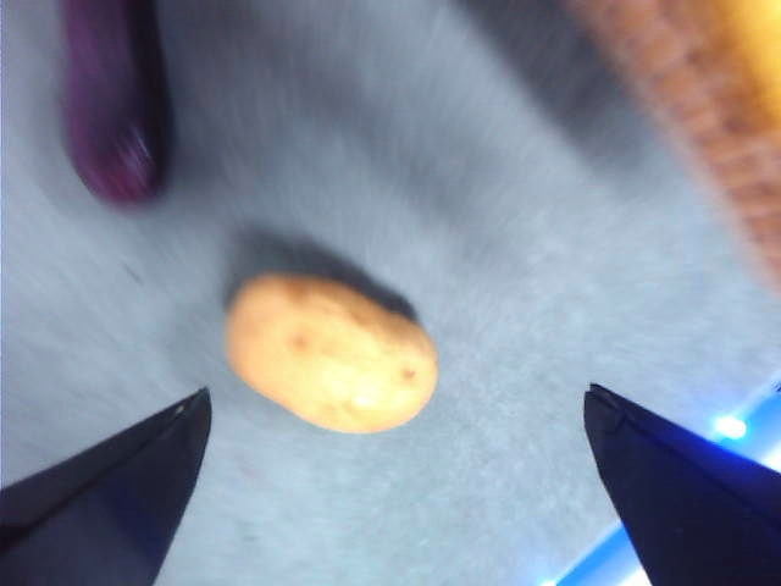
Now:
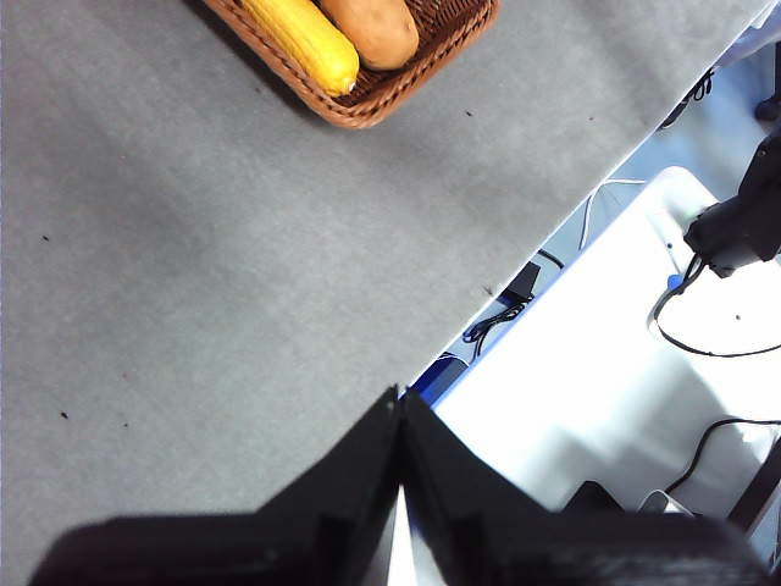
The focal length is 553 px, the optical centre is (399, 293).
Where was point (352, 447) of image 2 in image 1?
on the gripper
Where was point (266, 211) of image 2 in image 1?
[442, 224]
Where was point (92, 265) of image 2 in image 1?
[198, 310]
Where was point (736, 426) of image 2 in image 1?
out of view
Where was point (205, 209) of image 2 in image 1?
[352, 221]
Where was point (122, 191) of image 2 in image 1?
[234, 194]
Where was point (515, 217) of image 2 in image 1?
out of view
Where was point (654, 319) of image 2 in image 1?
out of view
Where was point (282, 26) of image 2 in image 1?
out of view
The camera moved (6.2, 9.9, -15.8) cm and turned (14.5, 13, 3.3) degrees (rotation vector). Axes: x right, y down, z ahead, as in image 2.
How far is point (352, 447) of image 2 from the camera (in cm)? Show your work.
Same point in image 1: it moves with the camera, so can't triangulate
Depth ≈ 9.8 cm
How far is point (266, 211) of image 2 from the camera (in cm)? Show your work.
Same point in image 1: (442, 224)
Lens distortion: small
Corrected for the turn = (442, 224) rotated by (-14.5, -13, -3.3) degrees = (315, 367)
Shift in y = 367 − 211 = 156 px
Pixels from centre = 367 − 293 = 74 px
Depth = (focal length × move down − pixels from centre × move ahead) / shift = (553 × 9.9 − 74 × (-15.8)) / 156 = (5474.7 − (-1169.2)) / 156 = 6643.9 / 156 = 42.6 cm
